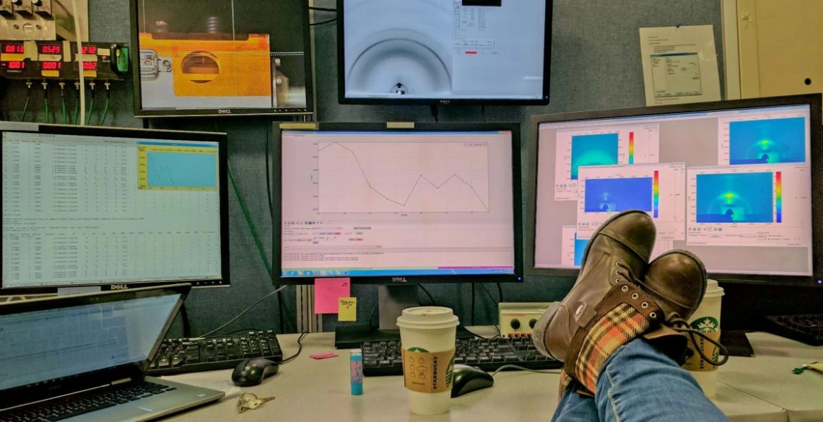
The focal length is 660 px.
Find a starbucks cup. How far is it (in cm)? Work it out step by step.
Pixel: (711, 330)
Edges: (706, 396), (711, 280)
Apparent size = sqrt((711 - 706)^2 + (396 - 280)^2) = 116 px
Real size ≈ 18.4 cm
Distance = focal length * real size / apparent size = 660 * 18.4 / 116 = 104.7 cm
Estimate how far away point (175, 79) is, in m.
1.48
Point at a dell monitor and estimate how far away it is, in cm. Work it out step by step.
Pixel: (400, 205)
Edges: (281, 209), (520, 204)
Apparent size = sqrt((520 - 281)^2 + (209 - 204)^2) = 239 px
Real size ≈ 50.9 cm
Distance = focal length * real size / apparent size = 660 * 50.9 / 239 = 140.6 cm
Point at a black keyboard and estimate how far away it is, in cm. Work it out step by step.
Pixel: (463, 353)
Edges: (364, 357), (562, 362)
Apparent size = sqrt((562 - 364)^2 + (362 - 357)^2) = 198 px
Real size ≈ 35.4 cm
Distance = focal length * real size / apparent size = 660 * 35.4 / 198 = 118.0 cm
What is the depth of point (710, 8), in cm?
161.6
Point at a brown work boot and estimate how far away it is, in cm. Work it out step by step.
Pixel: (598, 280)
Edges: (543, 353), (647, 214)
Apparent size = sqrt((647 - 543)^2 + (353 - 214)^2) = 174 px
Real size ≈ 30.1 cm
Distance = focal length * real size / apparent size = 660 * 30.1 / 174 = 114.2 cm
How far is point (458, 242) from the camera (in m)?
1.41
